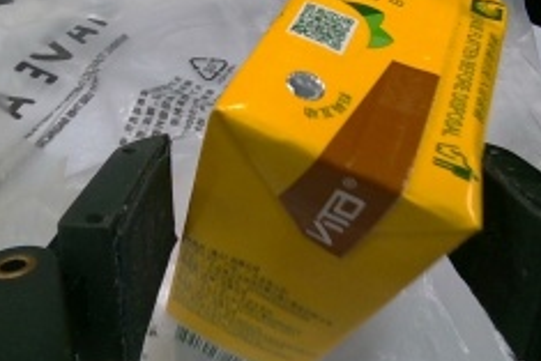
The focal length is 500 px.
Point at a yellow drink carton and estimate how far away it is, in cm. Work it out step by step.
Position in the image: (339, 155)
Endpoints: (215, 110), (467, 236)
Size in pixels = sqrt((467 - 215)^2 + (236 - 110)^2) = 282 px
True size: about 3.9 cm
Depth = focal length * true size / size in pixels = 500 * 3.9 / 282 = 6.9 cm
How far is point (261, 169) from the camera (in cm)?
7.5
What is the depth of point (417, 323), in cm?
17.0
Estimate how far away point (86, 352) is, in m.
0.074
